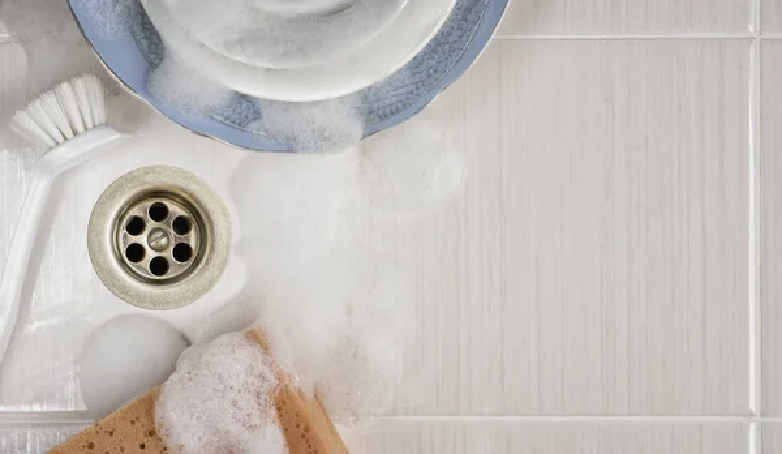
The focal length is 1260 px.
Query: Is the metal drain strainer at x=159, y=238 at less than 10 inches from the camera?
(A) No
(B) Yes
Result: (A)
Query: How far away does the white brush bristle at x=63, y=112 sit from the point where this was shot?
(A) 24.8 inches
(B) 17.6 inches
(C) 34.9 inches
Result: (A)
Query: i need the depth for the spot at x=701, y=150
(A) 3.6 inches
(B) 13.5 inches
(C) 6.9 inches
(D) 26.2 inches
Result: (D)
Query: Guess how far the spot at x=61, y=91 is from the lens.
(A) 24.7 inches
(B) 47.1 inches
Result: (A)
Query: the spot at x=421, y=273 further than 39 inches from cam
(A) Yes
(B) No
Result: (B)
